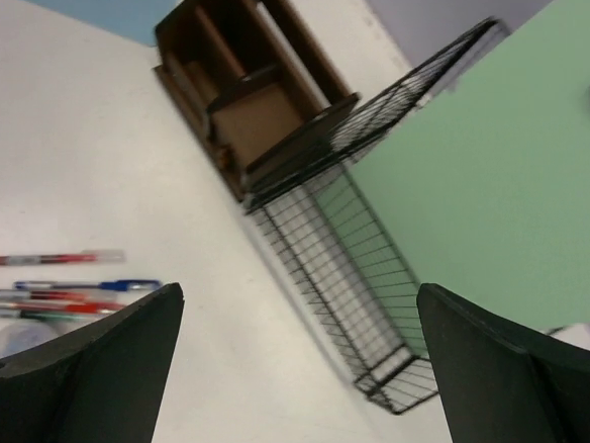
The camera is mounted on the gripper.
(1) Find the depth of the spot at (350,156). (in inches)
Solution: I'd say 20.3 in.
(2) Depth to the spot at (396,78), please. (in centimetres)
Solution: Estimated at 57.3 cm.
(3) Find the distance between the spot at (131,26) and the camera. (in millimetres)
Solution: Looks like 511 mm.
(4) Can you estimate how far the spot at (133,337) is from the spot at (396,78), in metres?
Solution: 0.556 m
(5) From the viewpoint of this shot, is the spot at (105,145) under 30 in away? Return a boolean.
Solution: True
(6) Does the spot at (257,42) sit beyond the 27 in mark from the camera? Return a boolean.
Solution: False
